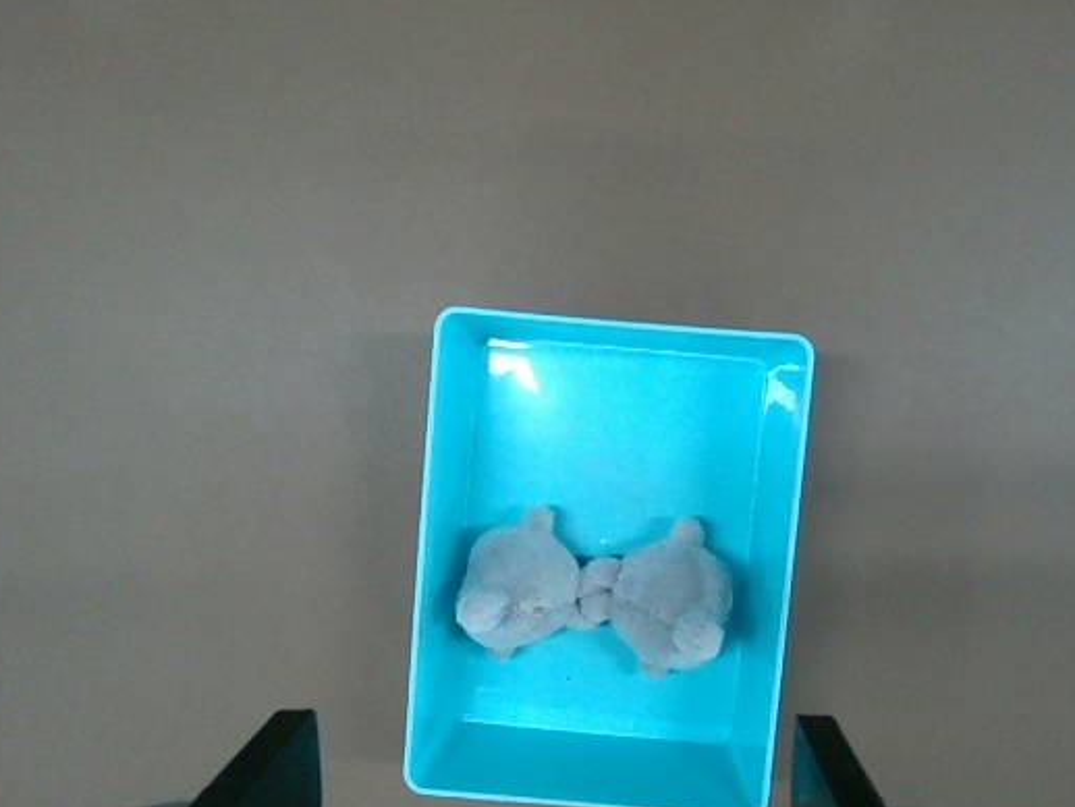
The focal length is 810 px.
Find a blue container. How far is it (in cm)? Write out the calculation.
Position in the image: (443, 573)
Endpoints: (417, 550), (794, 581)
Apparent span = √((794 − 417)² + (581 − 550)²) = 378 px
Real span ≈ 24.6 cm
Depth = focal length × real span / apparent span = 810 × 24.6 / 378 = 52.7 cm
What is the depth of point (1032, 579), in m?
0.621
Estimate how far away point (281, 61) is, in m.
0.600
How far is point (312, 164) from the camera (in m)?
0.604
